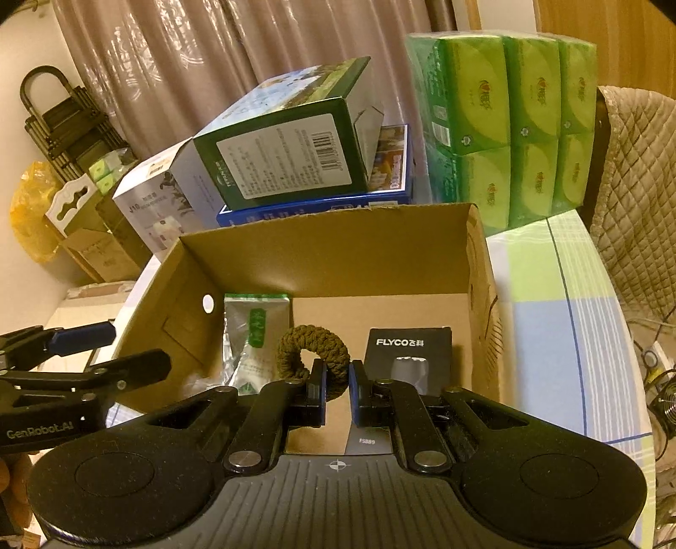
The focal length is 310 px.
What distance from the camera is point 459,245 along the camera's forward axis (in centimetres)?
28.8

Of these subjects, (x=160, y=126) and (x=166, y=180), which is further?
(x=160, y=126)

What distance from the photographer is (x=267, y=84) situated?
435 millimetres

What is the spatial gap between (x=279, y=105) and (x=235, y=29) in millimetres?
1096

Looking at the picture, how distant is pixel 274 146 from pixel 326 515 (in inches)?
14.11

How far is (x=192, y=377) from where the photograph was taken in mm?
352

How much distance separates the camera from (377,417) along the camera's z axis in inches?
3.51

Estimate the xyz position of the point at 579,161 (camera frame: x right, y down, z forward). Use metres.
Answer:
(0.337, -0.183, 0.316)

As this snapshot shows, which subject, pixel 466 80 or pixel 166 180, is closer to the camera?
pixel 466 80

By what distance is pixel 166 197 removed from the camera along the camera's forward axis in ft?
1.424

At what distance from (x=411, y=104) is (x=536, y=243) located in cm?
102.7

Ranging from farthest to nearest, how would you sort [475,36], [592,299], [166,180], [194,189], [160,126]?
[160,126]
[194,189]
[166,180]
[592,299]
[475,36]

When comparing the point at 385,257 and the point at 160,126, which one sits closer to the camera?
the point at 385,257

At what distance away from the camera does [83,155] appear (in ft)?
3.910

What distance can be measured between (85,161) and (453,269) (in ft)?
6.173

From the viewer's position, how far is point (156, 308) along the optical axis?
0.308 meters

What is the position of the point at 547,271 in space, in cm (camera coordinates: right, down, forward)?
(26.1, -2.6, 33.0)

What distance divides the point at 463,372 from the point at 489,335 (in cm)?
12.0

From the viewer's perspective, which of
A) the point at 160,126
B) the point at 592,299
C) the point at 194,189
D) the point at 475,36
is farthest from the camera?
the point at 160,126

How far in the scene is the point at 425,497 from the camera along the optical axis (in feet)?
0.150

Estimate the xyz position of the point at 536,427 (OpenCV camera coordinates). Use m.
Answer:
(0.049, 0.033, 0.061)

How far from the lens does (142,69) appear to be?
103.6 cm

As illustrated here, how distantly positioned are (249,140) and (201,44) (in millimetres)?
1232
